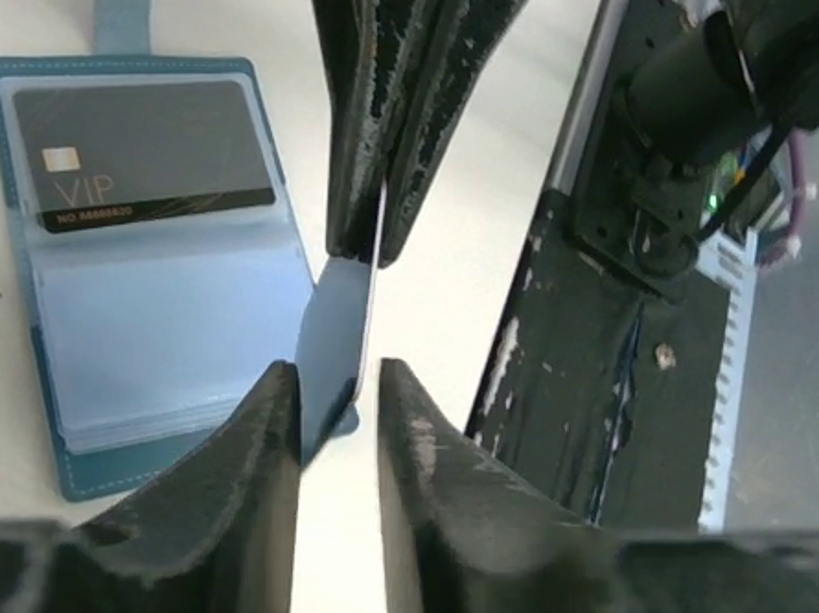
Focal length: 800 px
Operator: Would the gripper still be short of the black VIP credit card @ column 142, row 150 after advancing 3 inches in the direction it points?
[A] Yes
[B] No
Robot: A
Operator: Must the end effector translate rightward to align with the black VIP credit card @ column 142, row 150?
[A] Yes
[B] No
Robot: B
